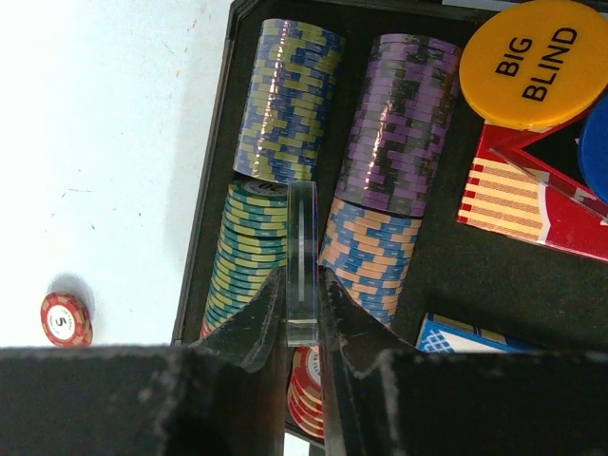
<question>Say the depth of the blue card box near (459, 337).</question>
<answer>approximately 165 mm</answer>
<question>i need the depth for the multicoloured chip rows near (288, 100)</question>
<answer>approximately 171 mm</answer>
<question>If you measured from the camera, would the black triangular marker near (563, 157) or point (229, 276) be closer?</question>
<answer>the black triangular marker near (563, 157)</answer>
